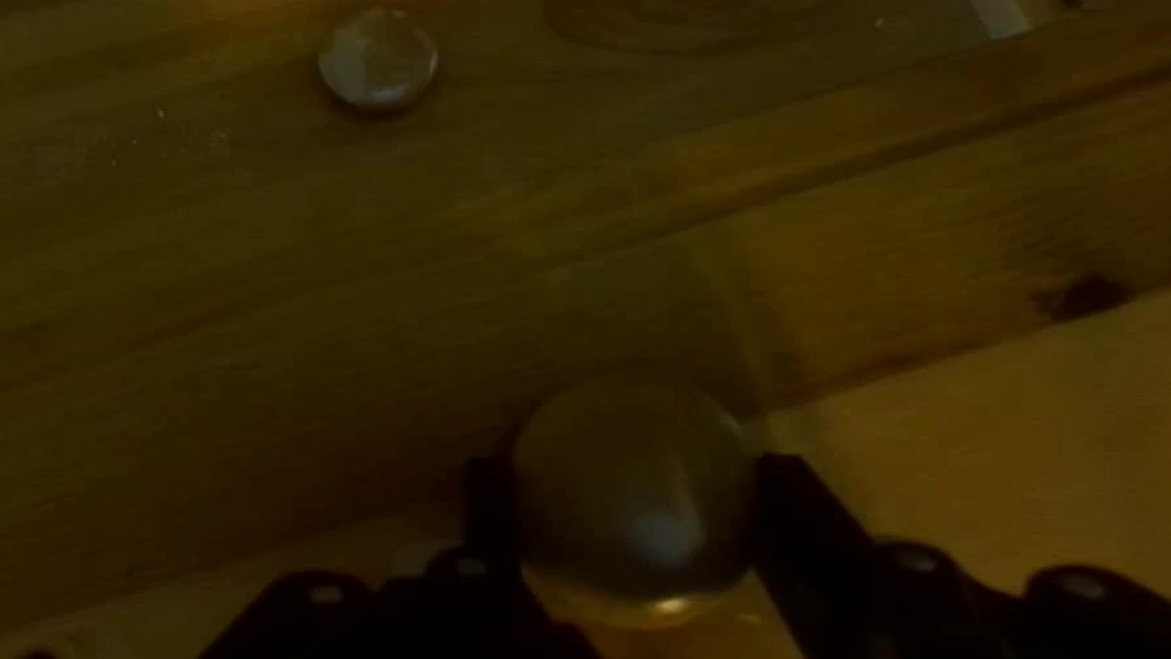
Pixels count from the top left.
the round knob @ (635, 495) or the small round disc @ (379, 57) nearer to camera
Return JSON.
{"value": "round knob"}
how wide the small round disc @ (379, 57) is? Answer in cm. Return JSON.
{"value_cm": 4.1}
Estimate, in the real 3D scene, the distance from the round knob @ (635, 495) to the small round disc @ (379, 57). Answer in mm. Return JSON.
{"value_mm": 249}
